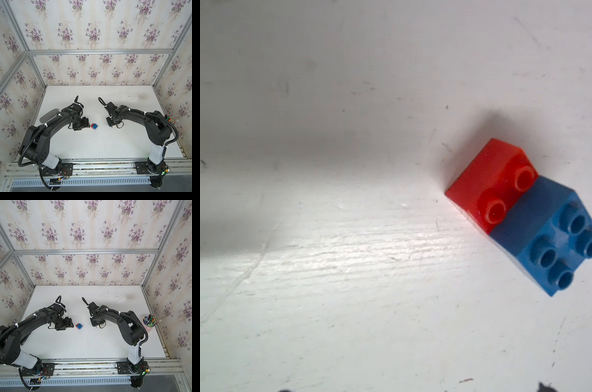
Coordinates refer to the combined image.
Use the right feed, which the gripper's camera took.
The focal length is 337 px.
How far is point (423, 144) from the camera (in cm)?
13.0
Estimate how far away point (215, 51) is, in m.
0.096
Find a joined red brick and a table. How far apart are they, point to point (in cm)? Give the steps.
Joined red brick: pixel (490, 182), depth ≈ 12.8 cm
Table: pixel (202, 283), depth ≈ 11.9 cm
Offset in the image plane ≈ 10.9 cm
Depth offset = 12.8 − 11.9 = 0.9 cm
Distance = √(offset in the image plane² + depth offset²) = √(10.9² + 0.9²) = 10.9 cm
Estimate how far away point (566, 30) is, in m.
0.134
